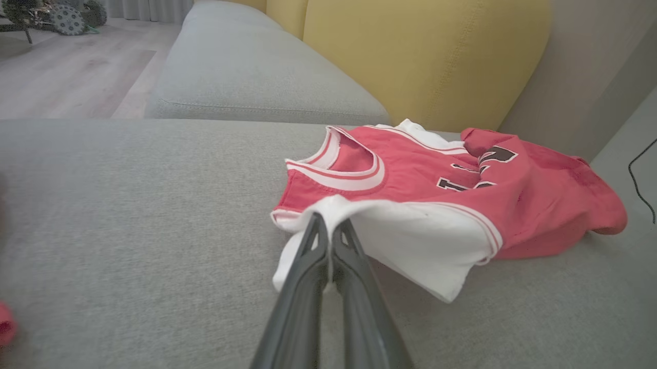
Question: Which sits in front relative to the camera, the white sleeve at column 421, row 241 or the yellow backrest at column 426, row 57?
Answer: The white sleeve

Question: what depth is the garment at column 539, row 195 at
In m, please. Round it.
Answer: Around 0.23 m

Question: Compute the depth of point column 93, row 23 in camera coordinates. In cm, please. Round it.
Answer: Around 196 cm

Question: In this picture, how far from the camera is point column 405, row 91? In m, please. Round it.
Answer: Around 0.66 m

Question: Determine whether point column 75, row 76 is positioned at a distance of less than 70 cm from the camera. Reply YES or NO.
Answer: NO

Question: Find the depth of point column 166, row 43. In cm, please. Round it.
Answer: Around 201 cm

